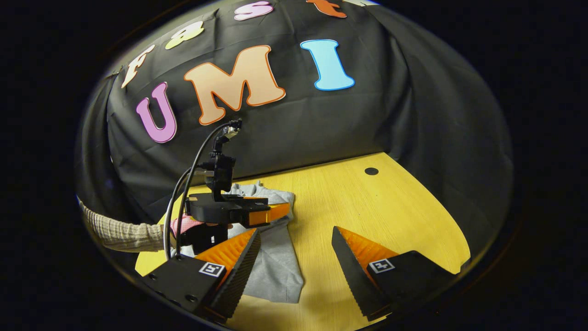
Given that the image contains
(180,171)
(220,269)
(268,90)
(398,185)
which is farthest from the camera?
(180,171)

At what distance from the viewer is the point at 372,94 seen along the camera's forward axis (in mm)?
493

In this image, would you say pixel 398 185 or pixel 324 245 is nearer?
pixel 324 245

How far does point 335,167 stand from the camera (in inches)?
22.79

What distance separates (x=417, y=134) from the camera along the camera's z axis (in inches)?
22.96

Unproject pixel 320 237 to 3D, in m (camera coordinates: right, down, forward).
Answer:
(0.060, 0.176, 0.298)

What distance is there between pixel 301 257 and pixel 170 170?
769 millimetres

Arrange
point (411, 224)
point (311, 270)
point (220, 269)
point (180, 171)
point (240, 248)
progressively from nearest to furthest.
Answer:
point (220, 269)
point (240, 248)
point (311, 270)
point (411, 224)
point (180, 171)

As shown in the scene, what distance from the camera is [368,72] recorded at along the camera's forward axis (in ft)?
1.461

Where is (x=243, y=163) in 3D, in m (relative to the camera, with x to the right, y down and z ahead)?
(-0.218, -0.028, 0.606)

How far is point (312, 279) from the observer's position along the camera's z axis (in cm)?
20.5

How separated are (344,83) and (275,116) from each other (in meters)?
0.324

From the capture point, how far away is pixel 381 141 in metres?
0.599

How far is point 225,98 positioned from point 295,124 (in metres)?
0.297

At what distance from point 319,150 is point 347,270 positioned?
0.540 m

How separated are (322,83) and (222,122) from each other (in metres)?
0.429

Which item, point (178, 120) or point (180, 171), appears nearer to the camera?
point (178, 120)

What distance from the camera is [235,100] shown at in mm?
465

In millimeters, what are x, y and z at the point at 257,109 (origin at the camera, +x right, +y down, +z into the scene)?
(-139, -258, 499)

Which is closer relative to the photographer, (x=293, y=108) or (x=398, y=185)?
(x=398, y=185)

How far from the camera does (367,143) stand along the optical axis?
594 mm

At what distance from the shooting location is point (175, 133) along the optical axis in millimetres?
458

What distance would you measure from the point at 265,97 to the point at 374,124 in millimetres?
478
